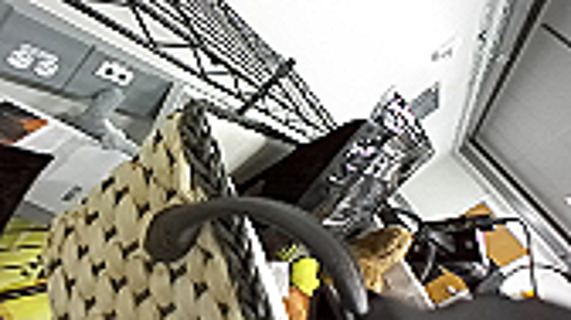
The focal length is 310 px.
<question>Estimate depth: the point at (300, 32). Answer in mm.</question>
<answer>876 mm</answer>
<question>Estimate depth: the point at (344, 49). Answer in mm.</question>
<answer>1037 mm</answer>
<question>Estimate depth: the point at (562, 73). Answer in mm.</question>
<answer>1889 mm</answer>
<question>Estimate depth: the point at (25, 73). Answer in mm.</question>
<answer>527 mm</answer>
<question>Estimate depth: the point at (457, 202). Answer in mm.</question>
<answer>3792 mm</answer>
